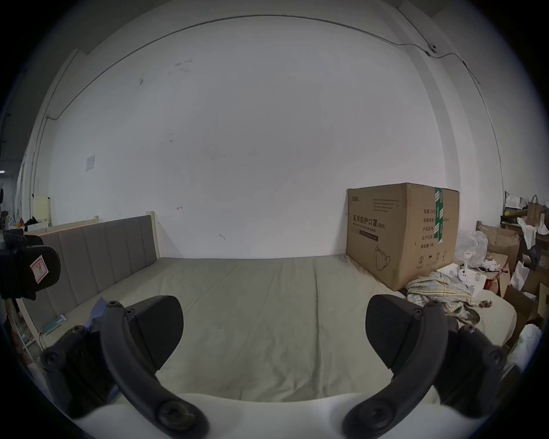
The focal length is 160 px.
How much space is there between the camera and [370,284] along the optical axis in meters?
0.68

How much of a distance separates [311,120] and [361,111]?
47.1cm

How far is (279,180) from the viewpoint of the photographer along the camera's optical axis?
1.11m

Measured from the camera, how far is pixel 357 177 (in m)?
1.11

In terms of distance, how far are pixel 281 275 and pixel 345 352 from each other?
0.56m

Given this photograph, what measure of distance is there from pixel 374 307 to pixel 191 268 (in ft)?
3.56

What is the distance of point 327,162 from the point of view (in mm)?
1105

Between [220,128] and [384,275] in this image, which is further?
[220,128]

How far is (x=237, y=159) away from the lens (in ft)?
3.56

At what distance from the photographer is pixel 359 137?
1.07 metres

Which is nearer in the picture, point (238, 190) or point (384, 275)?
point (384, 275)

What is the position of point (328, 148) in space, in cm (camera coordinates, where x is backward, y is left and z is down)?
(-109.2, -39.7, -51.9)

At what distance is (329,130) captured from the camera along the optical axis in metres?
1.07

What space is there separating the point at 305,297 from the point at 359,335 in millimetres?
292

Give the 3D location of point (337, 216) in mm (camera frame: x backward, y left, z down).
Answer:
(-1157, -467, -24)

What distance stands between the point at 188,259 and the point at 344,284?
3.517ft

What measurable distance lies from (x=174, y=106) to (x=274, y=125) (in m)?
0.89

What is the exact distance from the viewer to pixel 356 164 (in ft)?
3.61

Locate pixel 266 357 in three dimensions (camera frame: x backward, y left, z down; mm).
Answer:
(-335, 21, 368)

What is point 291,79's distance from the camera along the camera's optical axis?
101.5 centimetres
